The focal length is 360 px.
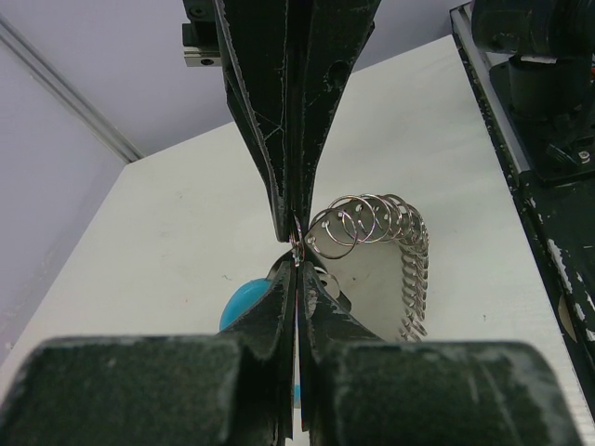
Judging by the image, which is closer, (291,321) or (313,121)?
(291,321)

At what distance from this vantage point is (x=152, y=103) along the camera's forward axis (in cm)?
75.3

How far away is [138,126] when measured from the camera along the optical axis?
0.80 meters

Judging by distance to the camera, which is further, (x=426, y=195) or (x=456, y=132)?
(x=456, y=132)

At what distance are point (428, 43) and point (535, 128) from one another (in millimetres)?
346

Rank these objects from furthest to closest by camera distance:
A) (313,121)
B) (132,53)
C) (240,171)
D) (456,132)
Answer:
1. (132,53)
2. (240,171)
3. (456,132)
4. (313,121)

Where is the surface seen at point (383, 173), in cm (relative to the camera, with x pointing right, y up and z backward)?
(9.2, 5.6, -41.7)

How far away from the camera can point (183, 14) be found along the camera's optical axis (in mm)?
616

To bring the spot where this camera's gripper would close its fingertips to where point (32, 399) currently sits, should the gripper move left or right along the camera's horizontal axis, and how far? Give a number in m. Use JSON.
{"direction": "left", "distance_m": 0.020}

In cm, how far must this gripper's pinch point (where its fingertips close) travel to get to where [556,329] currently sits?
20.7

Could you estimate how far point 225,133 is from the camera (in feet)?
2.22

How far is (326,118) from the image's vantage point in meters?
0.13

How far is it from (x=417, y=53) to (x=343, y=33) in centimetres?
50.8

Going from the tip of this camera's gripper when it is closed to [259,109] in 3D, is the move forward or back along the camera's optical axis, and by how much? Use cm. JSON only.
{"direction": "back", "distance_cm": 2.1}

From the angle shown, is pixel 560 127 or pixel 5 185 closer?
pixel 560 127

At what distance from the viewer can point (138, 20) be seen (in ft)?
2.06

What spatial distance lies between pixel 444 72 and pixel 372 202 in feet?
1.35

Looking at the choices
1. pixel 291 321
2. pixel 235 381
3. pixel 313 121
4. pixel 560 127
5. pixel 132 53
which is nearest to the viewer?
pixel 235 381

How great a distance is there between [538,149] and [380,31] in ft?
1.28

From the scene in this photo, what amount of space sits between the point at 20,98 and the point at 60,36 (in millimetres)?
135

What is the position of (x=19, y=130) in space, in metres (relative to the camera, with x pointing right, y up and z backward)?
(-0.513, 0.165, -0.647)

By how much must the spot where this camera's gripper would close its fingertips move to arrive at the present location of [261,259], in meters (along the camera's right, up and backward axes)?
(-0.045, -0.024, -0.270)

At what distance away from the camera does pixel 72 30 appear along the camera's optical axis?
2.133ft

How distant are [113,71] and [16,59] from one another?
168 millimetres

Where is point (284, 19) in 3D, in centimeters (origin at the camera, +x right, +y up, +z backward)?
(-0.5, 6.0, -10.6)

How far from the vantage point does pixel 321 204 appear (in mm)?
431

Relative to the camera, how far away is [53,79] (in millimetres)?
710
